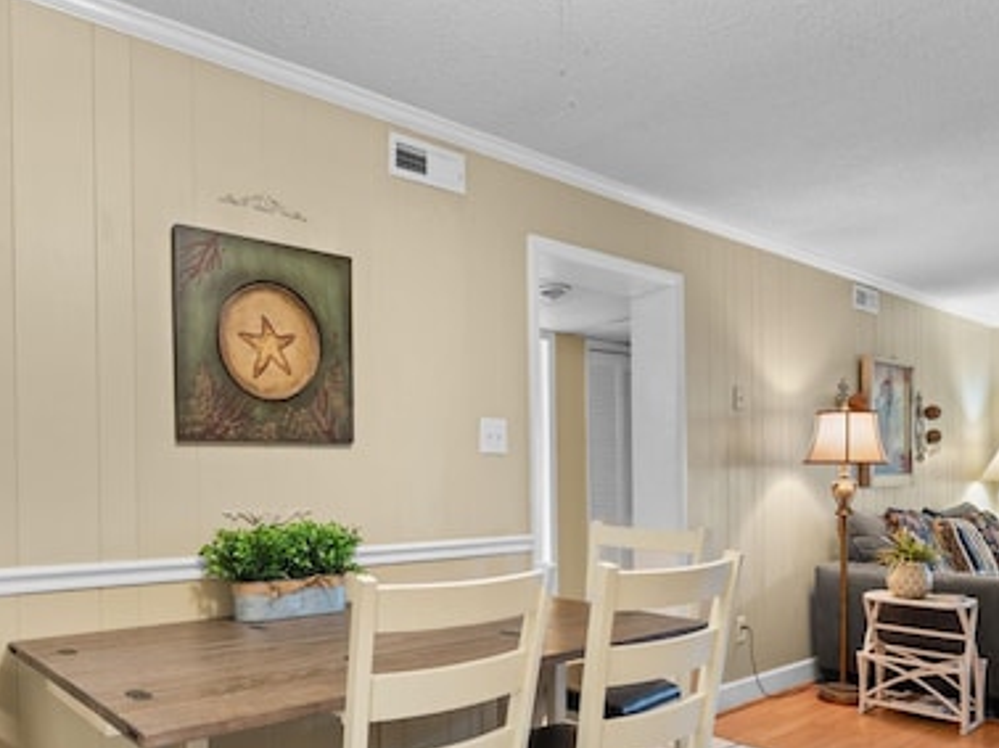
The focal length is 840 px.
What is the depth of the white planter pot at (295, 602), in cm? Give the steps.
Edges: (231, 604), (346, 595)
True span: about 30.8 cm
Span in the image = sqrt((346 - 231)^2 + (604 - 595)^2) = 115 px
Depth = focal length * true span / span in the image = 840 * 30.8 / 115 = 225.0 cm
